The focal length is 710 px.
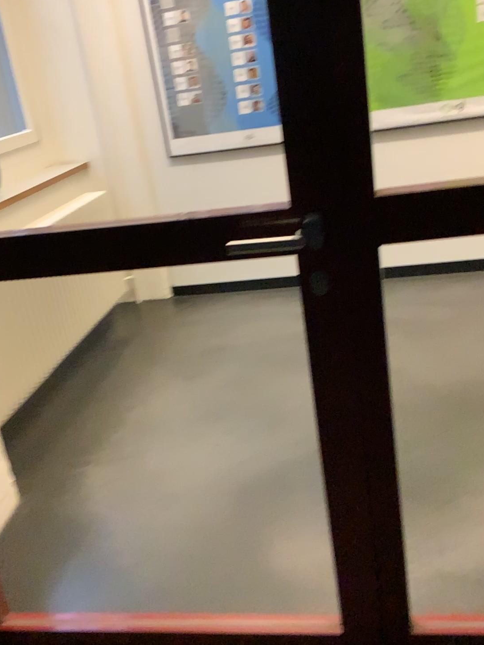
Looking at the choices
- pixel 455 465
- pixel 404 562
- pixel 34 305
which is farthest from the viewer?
pixel 34 305

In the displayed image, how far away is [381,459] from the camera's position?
4.77 feet

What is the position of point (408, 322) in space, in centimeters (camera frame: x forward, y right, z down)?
(351, 82, 0)

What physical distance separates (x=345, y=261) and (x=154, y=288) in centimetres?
320

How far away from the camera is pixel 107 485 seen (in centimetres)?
252

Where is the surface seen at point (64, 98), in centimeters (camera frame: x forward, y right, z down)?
(392, -99, -125)

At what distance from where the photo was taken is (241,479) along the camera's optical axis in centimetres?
245

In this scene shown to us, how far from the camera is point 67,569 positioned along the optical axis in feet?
7.00

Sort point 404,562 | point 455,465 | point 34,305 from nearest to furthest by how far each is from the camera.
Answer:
point 404,562
point 455,465
point 34,305

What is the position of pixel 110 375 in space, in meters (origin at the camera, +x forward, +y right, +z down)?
(3.40, -0.63, 0.25)

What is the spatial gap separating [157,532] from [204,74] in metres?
2.52

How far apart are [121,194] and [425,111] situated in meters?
1.75

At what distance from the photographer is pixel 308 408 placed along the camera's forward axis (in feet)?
9.23

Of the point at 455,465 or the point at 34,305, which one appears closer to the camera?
the point at 455,465

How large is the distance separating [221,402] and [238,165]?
1.55m

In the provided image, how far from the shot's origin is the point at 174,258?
135 cm

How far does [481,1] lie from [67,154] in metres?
2.33

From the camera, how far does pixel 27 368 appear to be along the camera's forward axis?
3139 mm

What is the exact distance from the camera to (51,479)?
262 centimetres

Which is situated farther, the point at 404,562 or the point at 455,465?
the point at 455,465

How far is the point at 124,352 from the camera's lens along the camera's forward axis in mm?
3616

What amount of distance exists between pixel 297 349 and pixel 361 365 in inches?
79.4
